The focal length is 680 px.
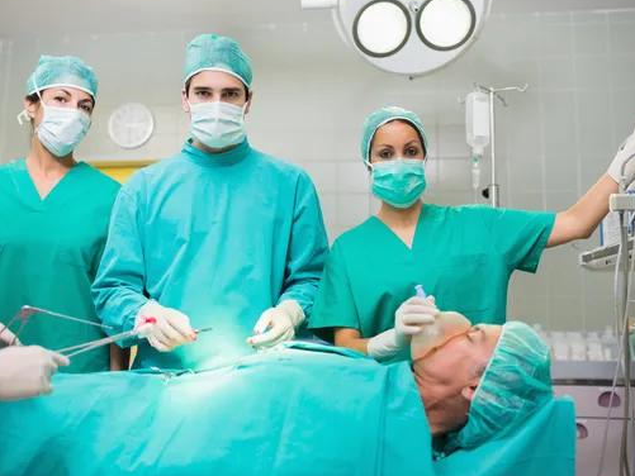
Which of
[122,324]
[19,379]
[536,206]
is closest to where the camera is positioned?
[19,379]

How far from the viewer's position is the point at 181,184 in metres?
1.81

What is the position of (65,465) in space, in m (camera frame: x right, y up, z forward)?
(-0.44, -0.39, 1.17)

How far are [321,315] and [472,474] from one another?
697mm

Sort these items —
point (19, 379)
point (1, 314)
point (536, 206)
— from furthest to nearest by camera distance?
point (536, 206) → point (1, 314) → point (19, 379)

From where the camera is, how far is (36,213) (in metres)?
2.05

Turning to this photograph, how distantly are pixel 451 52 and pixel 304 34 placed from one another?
5.86ft

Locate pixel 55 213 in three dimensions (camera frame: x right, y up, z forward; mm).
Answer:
(-792, 75, 2047)

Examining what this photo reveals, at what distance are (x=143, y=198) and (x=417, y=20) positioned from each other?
1.04 m

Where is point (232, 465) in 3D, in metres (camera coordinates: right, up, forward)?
(-0.14, -0.38, 1.14)

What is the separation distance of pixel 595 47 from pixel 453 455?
2990 millimetres

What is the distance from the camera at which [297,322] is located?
1664mm

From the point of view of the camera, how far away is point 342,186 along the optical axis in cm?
369

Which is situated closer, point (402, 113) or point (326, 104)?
point (402, 113)

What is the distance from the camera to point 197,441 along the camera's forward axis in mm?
1165

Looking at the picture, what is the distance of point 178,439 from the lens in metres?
1.17

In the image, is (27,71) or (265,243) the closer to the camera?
(265,243)

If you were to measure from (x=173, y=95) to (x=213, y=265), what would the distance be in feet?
7.94

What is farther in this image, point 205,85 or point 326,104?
point 326,104

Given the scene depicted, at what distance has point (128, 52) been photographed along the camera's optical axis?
13.0 ft

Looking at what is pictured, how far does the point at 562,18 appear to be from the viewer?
3.59 meters

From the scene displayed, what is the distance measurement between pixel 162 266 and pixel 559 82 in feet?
8.58

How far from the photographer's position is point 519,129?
354 cm
